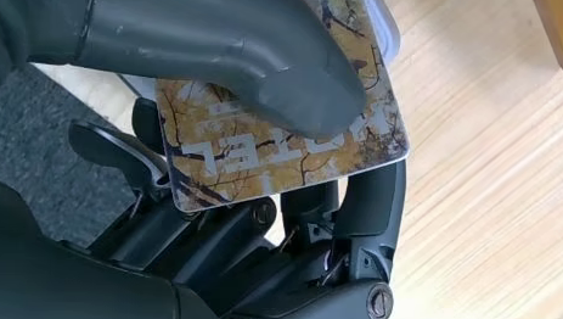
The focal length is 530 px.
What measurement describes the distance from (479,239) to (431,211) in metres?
0.044

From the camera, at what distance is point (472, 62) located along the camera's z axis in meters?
0.234

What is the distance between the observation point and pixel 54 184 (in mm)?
1040

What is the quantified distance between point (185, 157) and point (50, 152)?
0.969 metres

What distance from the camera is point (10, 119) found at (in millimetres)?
965

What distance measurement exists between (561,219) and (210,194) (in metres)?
0.257

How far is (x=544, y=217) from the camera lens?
0.296 meters

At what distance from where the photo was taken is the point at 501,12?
22.5 centimetres

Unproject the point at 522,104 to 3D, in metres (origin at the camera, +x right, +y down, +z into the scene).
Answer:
(0.121, -0.028, 0.252)

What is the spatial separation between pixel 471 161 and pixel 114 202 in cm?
94.3

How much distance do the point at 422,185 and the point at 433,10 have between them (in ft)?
0.293

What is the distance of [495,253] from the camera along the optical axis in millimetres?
303

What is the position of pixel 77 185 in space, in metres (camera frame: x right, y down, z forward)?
(-0.386, 0.052, 1.053)

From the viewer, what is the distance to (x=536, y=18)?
0.753ft

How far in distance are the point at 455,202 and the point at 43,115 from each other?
867 millimetres

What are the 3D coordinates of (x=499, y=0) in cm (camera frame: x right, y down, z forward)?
(9.5, -6.9, 22.2)

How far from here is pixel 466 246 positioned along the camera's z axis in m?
0.294

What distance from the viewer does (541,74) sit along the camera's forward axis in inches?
9.65
